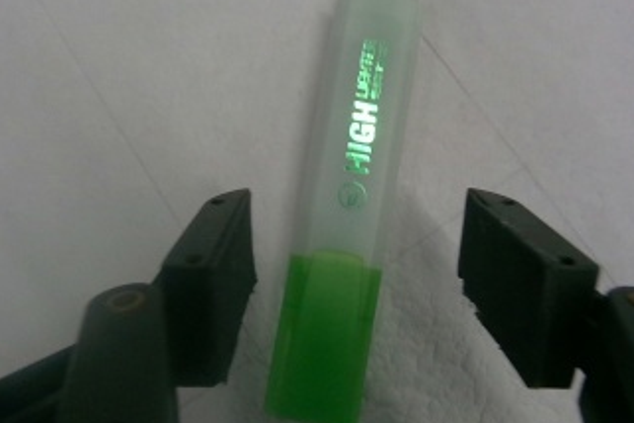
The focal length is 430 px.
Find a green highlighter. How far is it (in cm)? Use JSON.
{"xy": [326, 317], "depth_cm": 10.4}
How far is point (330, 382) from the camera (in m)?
0.102
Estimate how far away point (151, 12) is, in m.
0.131
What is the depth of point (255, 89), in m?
0.127
